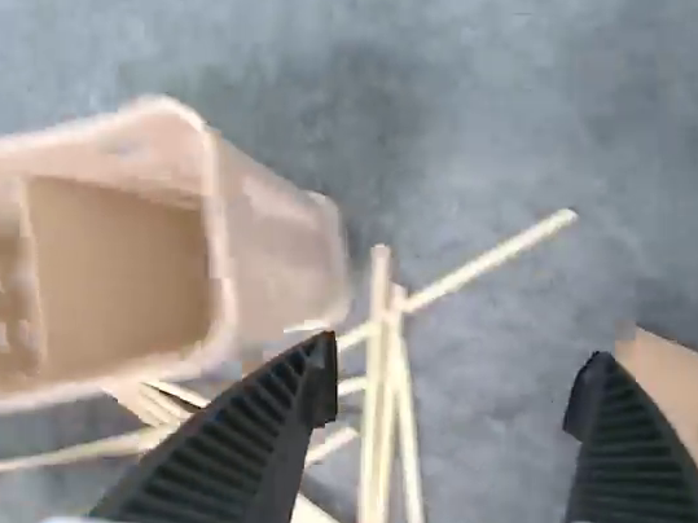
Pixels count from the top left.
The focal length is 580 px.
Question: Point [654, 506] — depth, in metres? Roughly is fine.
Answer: About 0.08 m.

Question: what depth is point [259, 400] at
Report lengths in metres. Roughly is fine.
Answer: About 0.11 m.

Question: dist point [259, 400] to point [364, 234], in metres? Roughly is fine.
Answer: About 0.21 m.

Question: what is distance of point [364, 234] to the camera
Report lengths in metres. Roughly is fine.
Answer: About 0.31 m.

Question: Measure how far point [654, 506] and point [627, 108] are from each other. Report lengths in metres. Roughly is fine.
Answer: About 0.25 m.

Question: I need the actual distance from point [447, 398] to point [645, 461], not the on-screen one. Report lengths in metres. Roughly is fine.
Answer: About 0.21 m.

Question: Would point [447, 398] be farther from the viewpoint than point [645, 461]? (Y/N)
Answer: Y.

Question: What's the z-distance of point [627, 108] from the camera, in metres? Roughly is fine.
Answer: About 0.28 m.

